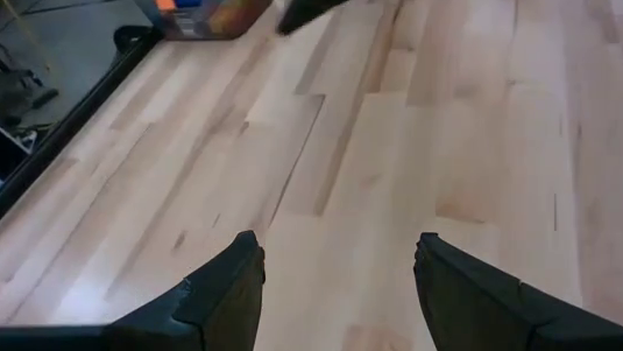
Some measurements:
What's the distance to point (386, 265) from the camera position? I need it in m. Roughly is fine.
~0.27 m
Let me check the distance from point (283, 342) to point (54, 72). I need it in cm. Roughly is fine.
~351 cm
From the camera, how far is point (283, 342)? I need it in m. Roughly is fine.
~0.26 m
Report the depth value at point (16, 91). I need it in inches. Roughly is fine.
~109 in
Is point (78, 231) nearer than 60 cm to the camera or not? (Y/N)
Y
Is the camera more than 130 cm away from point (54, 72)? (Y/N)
Y
